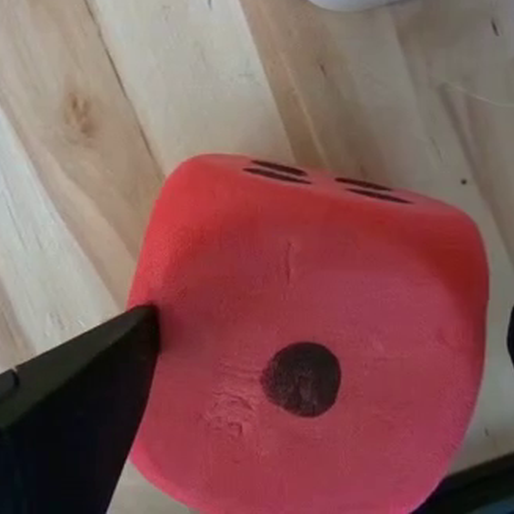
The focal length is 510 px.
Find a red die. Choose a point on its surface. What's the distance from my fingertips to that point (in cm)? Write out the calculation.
Where the fingertips would meet: at (339, 325), depth ~ 11.0 cm
Red die: at (310, 277), depth ~ 10.6 cm
Forward = object depth - fingertip depth = 10.6 - 11.0 = -0.4 cm
Right of the fingertips ~ -0.6 cm
Down from the fingertips ~ -1.0 cm
Straight-line distance = sqrt(forward**2 + right**2 + down**2) = sqrt((-0.4)**2 + (-0.6)**2 + (-1.0)**2) = 1.2 cm
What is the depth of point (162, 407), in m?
0.11
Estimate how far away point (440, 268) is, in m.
0.11
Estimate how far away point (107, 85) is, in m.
0.17
